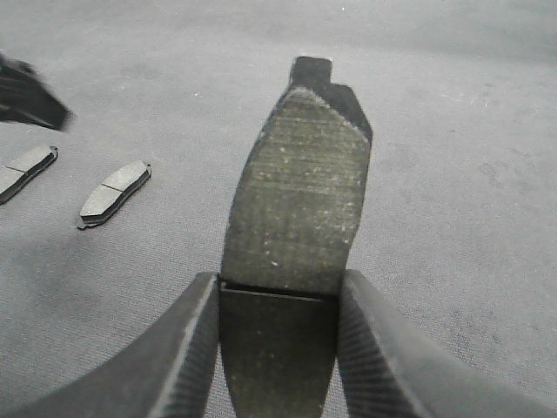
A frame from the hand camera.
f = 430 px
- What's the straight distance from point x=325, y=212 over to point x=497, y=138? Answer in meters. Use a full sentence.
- The real-world distance between point x=325, y=212 and point x=497, y=138 is approximately 0.544 metres.
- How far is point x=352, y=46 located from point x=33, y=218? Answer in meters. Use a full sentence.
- In the real scene, point x=352, y=46 and point x=33, y=218 are separated by 0.583 metres, point to point.
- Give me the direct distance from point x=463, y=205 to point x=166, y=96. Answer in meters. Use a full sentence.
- The distance separating point x=463, y=205 and point x=166, y=96 is roughly 0.448 metres.
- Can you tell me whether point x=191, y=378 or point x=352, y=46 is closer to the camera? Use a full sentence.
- Of point x=191, y=378 and point x=352, y=46, the shallower in depth is point x=191, y=378.
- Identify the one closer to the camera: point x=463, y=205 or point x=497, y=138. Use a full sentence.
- Between point x=463, y=205 and point x=497, y=138, the one more in the foreground is point x=463, y=205.
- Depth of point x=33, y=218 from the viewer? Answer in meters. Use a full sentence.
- Along the camera's viewing axis, point x=33, y=218 is 0.484 metres out.
